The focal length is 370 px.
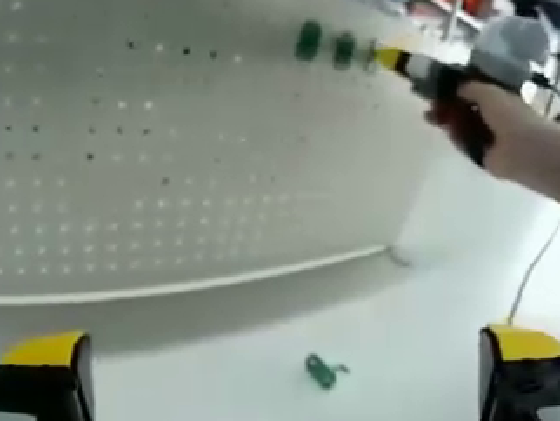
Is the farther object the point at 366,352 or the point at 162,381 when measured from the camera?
the point at 366,352

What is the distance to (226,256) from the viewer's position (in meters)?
0.46

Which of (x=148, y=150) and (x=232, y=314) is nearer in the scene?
(x=148, y=150)

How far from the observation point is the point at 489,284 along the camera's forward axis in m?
0.63

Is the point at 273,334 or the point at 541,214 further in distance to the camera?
the point at 541,214

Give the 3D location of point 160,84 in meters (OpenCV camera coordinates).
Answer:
(-0.107, -0.110, 0.303)

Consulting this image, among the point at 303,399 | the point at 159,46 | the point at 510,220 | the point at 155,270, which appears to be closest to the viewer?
the point at 159,46

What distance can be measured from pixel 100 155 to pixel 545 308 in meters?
0.78

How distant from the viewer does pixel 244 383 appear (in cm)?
35.4

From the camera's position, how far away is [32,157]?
272mm

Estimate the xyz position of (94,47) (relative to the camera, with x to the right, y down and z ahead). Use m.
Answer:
(-0.153, -0.128, 0.253)

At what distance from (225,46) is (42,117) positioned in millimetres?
178

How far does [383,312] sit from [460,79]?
335mm

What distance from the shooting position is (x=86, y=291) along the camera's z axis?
0.38 meters

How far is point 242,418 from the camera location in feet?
1.04

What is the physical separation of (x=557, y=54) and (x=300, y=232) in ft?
7.07

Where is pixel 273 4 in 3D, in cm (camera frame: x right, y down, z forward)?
(-0.6, -19.5, 31.4)

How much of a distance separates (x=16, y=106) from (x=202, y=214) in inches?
9.00

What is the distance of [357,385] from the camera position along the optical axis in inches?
14.95

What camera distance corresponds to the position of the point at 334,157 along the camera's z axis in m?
0.47

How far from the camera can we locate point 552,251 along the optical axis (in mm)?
832

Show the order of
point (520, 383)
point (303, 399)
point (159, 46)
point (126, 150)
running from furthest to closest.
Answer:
point (303, 399) → point (126, 150) → point (159, 46) → point (520, 383)

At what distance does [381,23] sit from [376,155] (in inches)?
7.51
